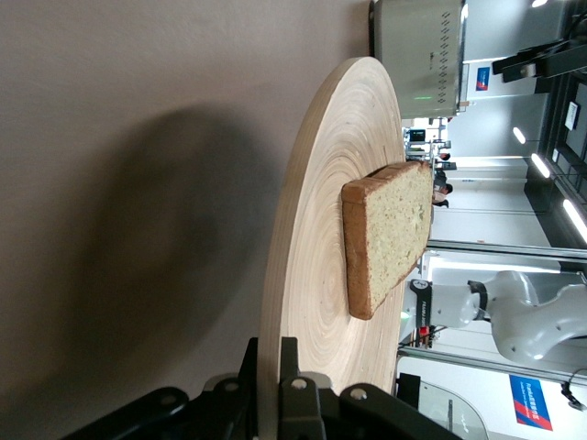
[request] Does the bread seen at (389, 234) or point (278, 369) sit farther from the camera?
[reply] bread seen at (389, 234)
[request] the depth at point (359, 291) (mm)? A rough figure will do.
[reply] 271
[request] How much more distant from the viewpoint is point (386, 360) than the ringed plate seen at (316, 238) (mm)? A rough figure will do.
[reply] 126
